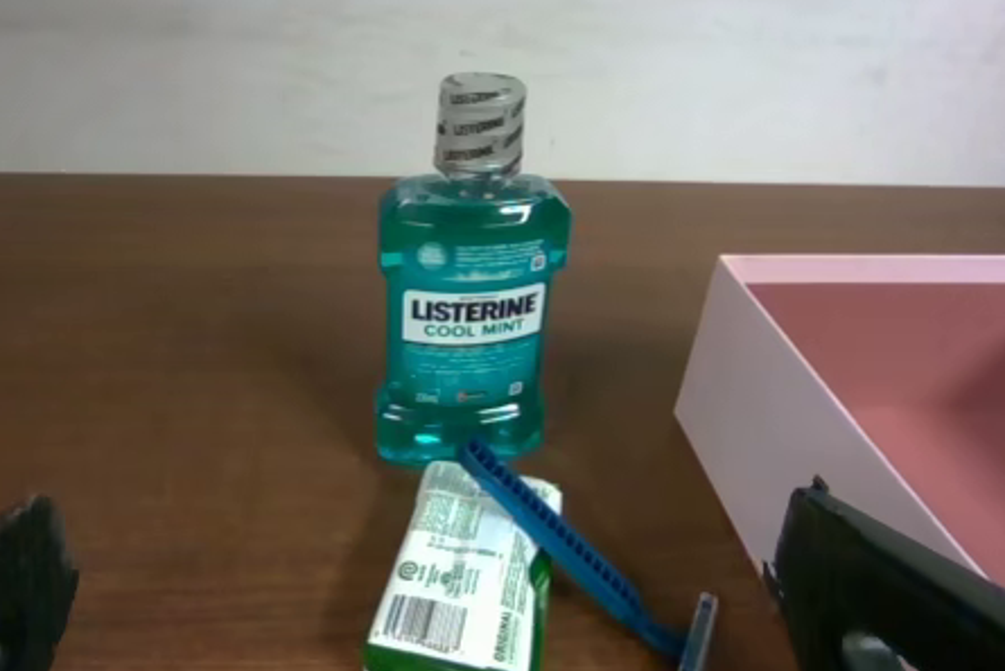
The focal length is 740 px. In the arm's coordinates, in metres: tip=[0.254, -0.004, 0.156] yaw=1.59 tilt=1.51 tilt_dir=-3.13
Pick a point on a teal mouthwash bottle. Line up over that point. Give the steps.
Teal mouthwash bottle: pixel (475, 224)
Spot straight below the gripper: below the picture
Offset right in the picture ≈ 0.019 m
Offset up in the picture ≈ 0.178 m
Picture right, in the arm's axes = (cos(yaw), sin(yaw)) = (cos(1.59), sin(1.59)) = (-0.019, 1.000)
Picture up, in the arm's axes = (-sin(yaw), cos(yaw)) = (-1.000, -0.019)
Move = offset right × picture right + offset up × picture up = 0.019 × (-0.019, 1.000) + 0.178 × (-1.000, -0.019) = (-0.178, 0.016) m
New position = tip + move = (0.254, -0.004) + (-0.178, 0.016) = (0.076, 0.012) m
Distance to move = √((-0.178)² + 0.016²) = 0.179 m
Lined up before the move (within 0.02 m)? 0.179 ≥ 0.02, so no
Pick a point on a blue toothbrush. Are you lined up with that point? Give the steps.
Blue toothbrush: pixel (579, 561)
Spot straight below the gripper: below the picture
Offset right in the picture ≈ 0.060 m
Offset up in the picture ≈ 0.109 m
Picture right, in the arm's axes = (cos(yaw), sin(yaw)) = (cos(1.59), sin(1.59)) = (-0.019, 1.000)
Picture up, in the arm's axes = (-sin(yaw), cos(yaw)) = (-1.000, -0.019)
Move = offset right × picture right + offset up × picture up = 0.060 × (-0.019, 1.000) + 0.109 × (-1.000, -0.019) = (-0.110, 0.058) m
New position = tip + move = (0.254, -0.004) + (-0.110, 0.058) = (0.144, 0.054) m
Distance to move = √((-0.110)² + 0.058²) = 0.124 m
Lined up (within 0.02 m)? 0.124 ≥ 0.02, so no
